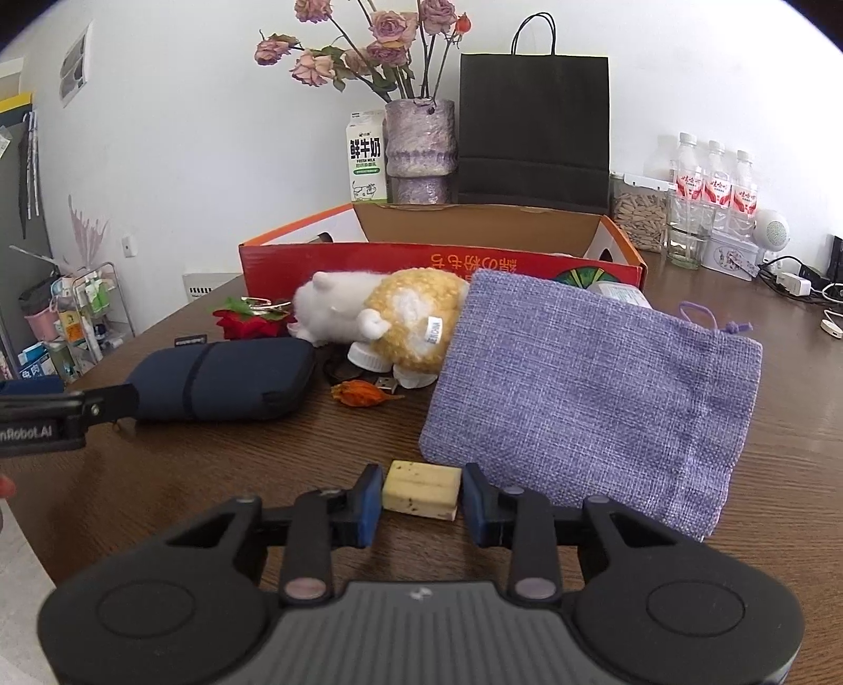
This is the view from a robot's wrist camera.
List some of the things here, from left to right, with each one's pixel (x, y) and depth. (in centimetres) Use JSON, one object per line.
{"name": "red artificial rose", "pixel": [235, 325], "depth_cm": 26.8}
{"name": "orange dried flower", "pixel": [358, 393], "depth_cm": 22.6}
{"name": "milk carton", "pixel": [366, 145], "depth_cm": 65.3}
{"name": "yellow white plush toy", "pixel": [409, 319], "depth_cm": 18.7}
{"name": "marbled flower vase", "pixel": [421, 149], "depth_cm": 60.3}
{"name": "black paper bag", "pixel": [534, 130], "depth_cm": 53.1}
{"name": "purple fabric pouch", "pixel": [568, 394], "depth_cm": 16.0}
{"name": "red cardboard box", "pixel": [580, 250], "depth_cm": 43.7}
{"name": "glass cup", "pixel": [687, 235], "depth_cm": 49.6}
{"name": "clear plastic bottle", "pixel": [688, 234], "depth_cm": 49.4}
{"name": "clear plastic bottle", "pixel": [717, 186], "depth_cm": 48.9}

